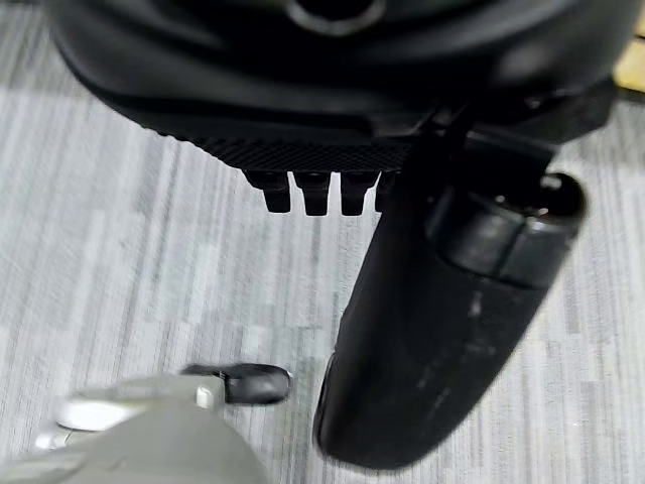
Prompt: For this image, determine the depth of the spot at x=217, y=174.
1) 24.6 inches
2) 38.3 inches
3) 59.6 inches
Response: 1

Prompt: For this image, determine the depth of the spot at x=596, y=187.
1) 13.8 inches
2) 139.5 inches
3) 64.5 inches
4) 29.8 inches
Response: 4

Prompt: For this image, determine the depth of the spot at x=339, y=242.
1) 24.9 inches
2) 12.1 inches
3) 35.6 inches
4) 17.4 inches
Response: 1

